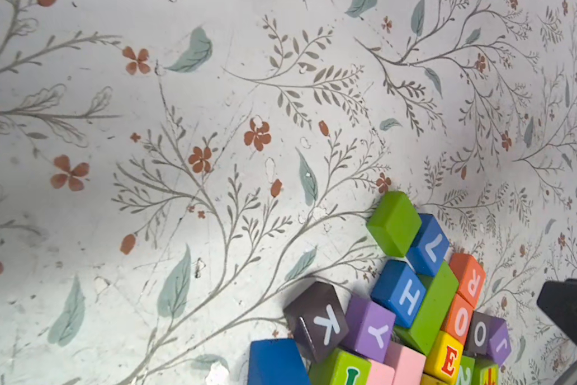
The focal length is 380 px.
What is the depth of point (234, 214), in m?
0.20
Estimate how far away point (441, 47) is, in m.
0.30
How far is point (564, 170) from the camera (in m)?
0.44
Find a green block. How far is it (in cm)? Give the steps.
Location: (394, 223)
Edge pixels: (381, 248), (408, 197)
Size in pixels = sqrt((408 - 381)^2 + (248 - 197)^2) = 58 px
Real size: about 3.7 cm
Depth = focal length * real size / size in pixels = 380 * 3.7 / 58 = 24.2 cm
